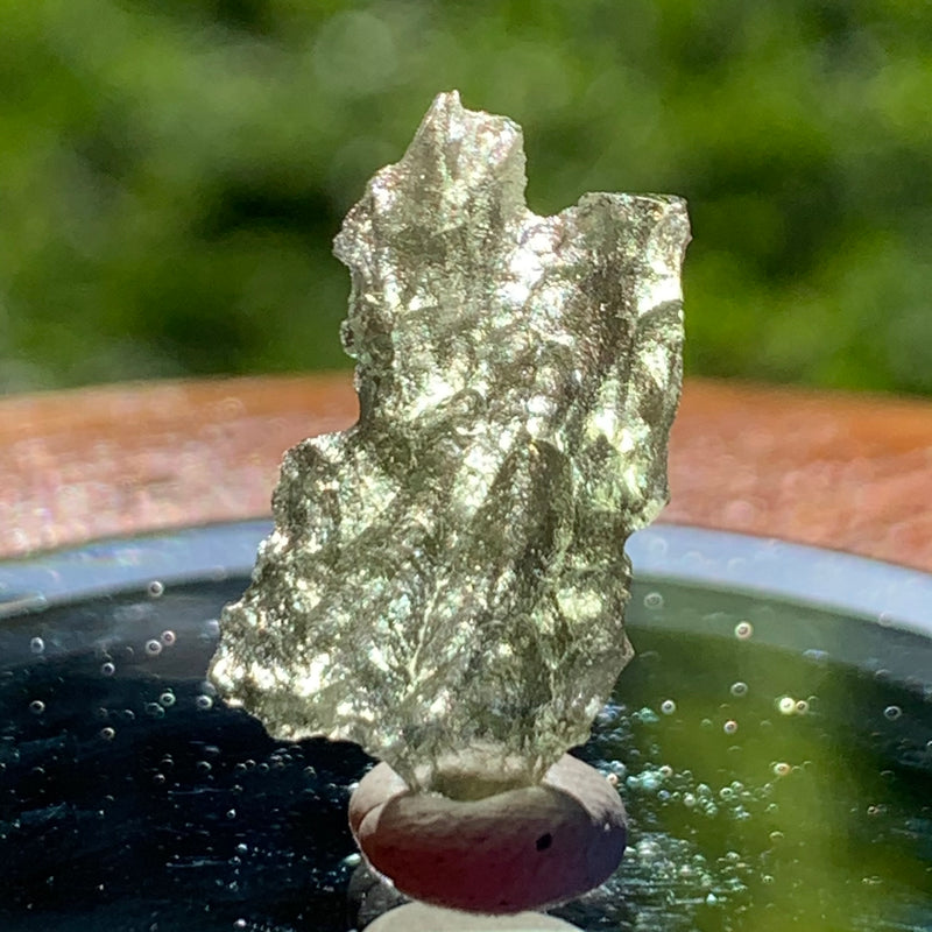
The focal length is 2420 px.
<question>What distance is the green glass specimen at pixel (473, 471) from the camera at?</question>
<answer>0.07 meters</answer>
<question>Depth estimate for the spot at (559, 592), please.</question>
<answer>0.07 meters</answer>
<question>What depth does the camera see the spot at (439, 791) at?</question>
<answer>0.07 meters</answer>
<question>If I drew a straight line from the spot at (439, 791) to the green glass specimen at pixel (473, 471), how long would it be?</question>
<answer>0.01 meters</answer>
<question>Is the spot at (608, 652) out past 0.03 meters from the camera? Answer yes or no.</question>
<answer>yes</answer>
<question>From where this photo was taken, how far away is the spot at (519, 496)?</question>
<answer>0.07 meters</answer>
